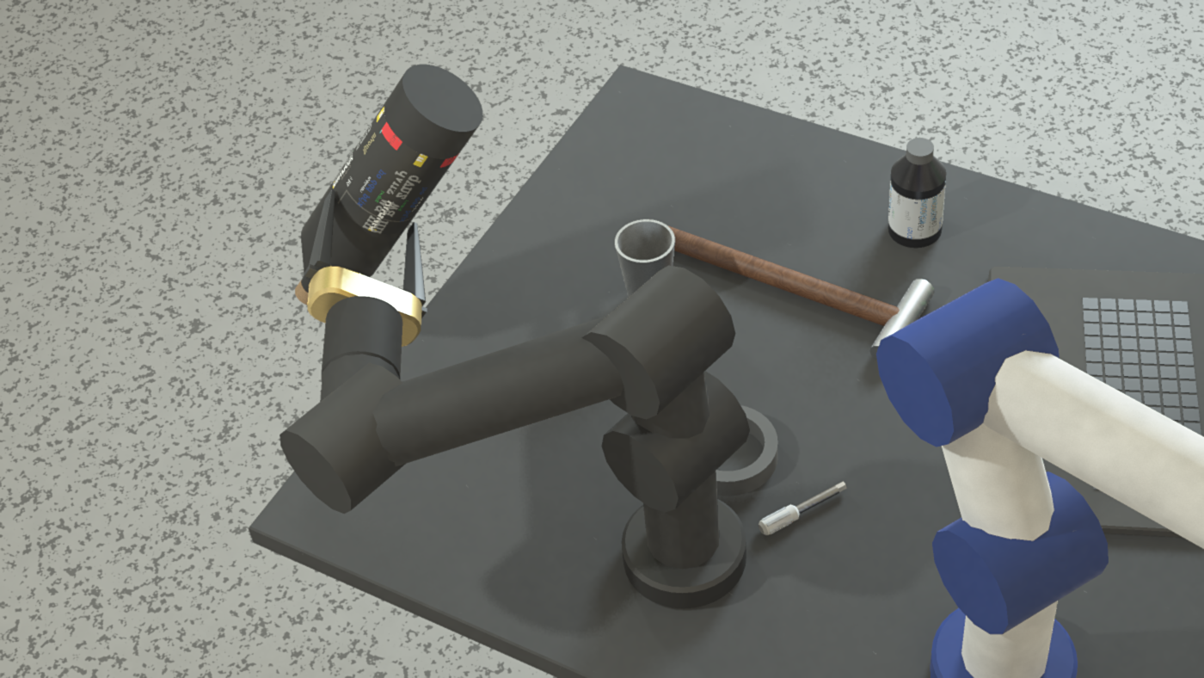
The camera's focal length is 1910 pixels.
Input: the camera and the screwdriver seen at (795, 511) less than 3 m apart? (Y/N)
Output: Y
Input: Which is closest to the camera between the hammer seen at (811, 286) and the surface at (1078, 194)?
Output: The hammer seen at (811, 286)
Input: What's the distance to the bottle seen at (395, 169) from the camera position?
Output: Approx. 1.87 m
